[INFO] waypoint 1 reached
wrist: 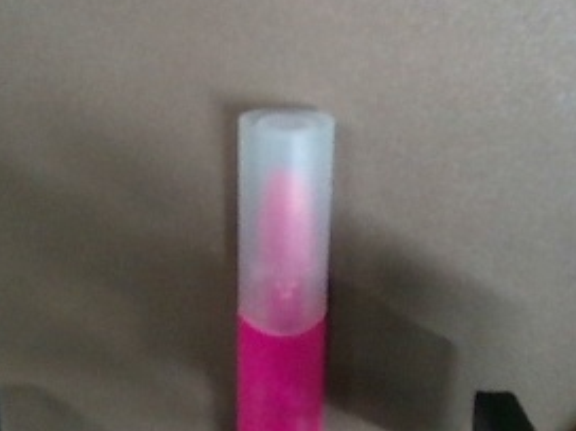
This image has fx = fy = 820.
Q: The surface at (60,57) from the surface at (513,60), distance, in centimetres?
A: 7.5 cm.
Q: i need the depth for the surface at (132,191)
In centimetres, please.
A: 14.2 cm.
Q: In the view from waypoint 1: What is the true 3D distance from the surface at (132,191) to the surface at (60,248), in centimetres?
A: 1.7 cm.
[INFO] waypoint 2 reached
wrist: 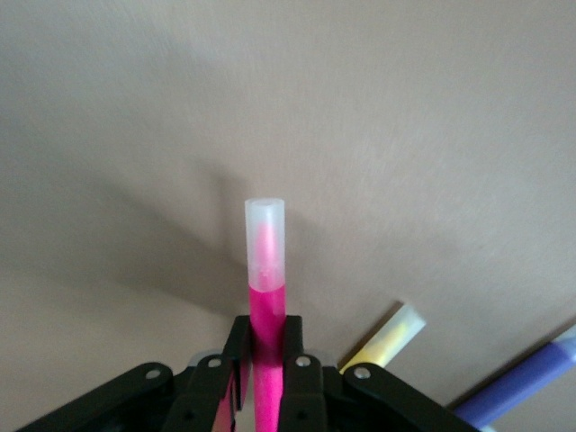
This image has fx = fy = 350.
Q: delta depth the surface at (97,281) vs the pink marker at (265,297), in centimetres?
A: 4.3 cm.
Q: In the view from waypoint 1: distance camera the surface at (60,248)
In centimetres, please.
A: 14.6 cm.
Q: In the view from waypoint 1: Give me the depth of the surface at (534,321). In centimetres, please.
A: 15.2 cm.
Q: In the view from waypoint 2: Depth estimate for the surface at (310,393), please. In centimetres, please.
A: 9.6 cm.
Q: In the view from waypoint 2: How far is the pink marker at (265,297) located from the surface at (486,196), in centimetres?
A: 12.8 cm.
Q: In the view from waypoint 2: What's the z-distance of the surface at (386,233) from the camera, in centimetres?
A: 18.4 cm.
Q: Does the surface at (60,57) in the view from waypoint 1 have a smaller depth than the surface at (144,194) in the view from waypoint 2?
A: Yes.
